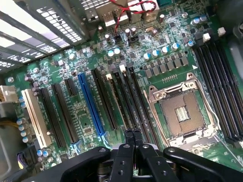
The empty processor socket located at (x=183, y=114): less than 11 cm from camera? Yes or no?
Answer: no
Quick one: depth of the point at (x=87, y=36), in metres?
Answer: 0.207
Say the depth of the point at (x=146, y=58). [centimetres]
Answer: 20.3
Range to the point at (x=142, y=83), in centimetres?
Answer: 21.1
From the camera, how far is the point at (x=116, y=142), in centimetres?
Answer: 21.4
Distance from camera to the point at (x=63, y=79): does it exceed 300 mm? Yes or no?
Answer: no
